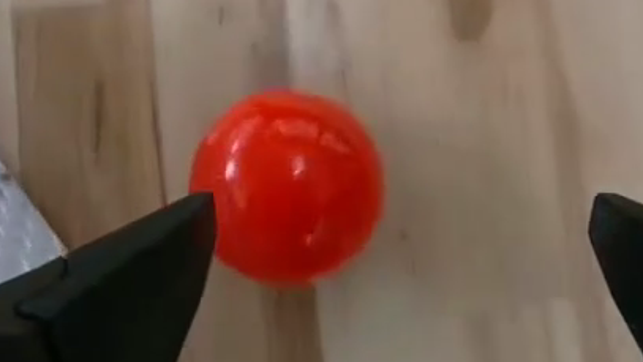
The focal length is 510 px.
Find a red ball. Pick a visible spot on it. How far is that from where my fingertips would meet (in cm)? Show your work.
Where the fingertips would meet: at (415, 220), depth ≈ 11.0 cm
Red ball: at (286, 163), depth ≈ 13.3 cm
Forward = object depth - fingertip depth = 13.3 - 11.0 = 2.3 cm
Right of the fingertips ≈ -3.1 cm
Down from the fingertips ≈ -1.1 cm
Straight-line distance = √(forward² + right² + down²) = √(2.3² + (-3.1)² + (-1.1)²) = 4.0 cm
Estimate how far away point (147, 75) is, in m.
0.168
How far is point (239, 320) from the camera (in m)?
0.163
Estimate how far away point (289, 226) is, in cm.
13.4
